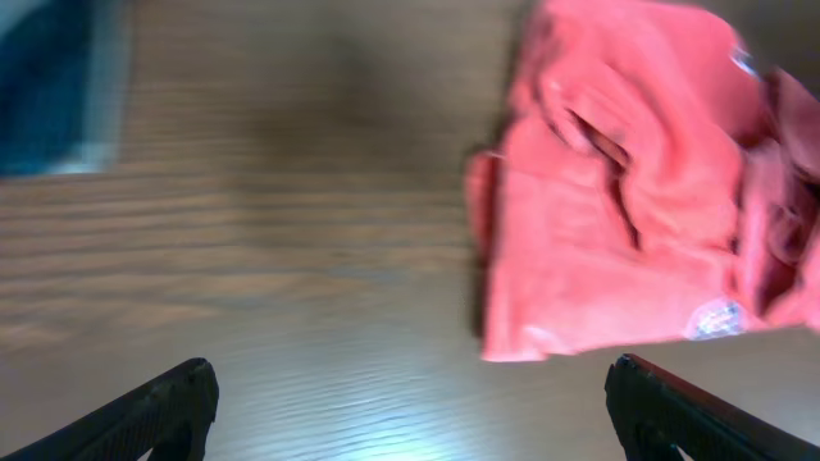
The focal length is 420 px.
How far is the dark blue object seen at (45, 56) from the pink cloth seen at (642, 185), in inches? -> 12.8in
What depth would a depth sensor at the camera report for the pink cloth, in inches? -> 9.7in
